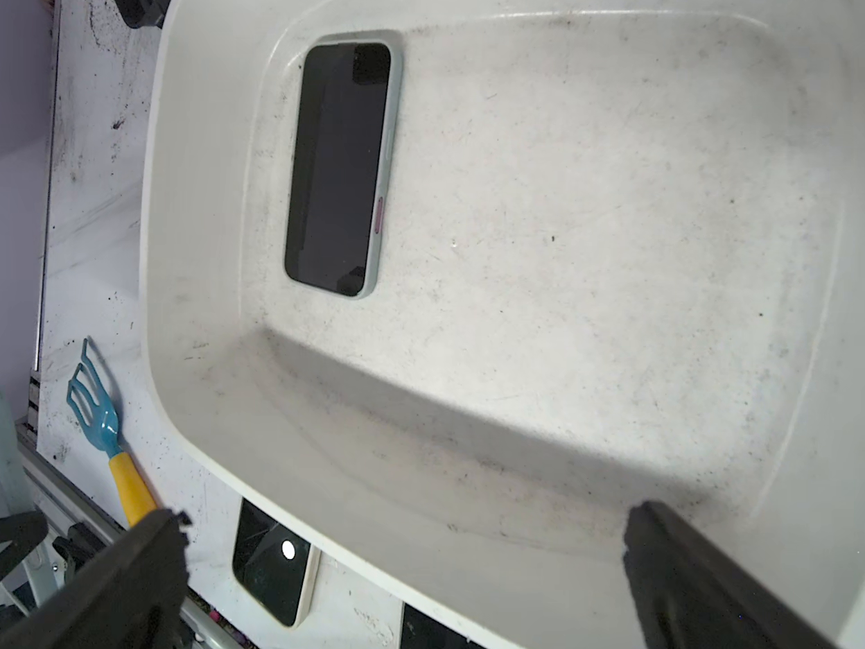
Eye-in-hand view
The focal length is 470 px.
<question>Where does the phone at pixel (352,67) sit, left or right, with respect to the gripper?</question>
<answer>Left</answer>
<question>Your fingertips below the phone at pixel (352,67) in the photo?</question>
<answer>Yes</answer>
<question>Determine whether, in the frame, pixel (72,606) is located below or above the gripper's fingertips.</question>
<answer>Below</answer>
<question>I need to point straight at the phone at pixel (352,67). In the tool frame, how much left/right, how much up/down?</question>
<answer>0.035 m to the left; 0.061 m up</answer>
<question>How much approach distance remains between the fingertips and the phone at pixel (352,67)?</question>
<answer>0.259 m</answer>
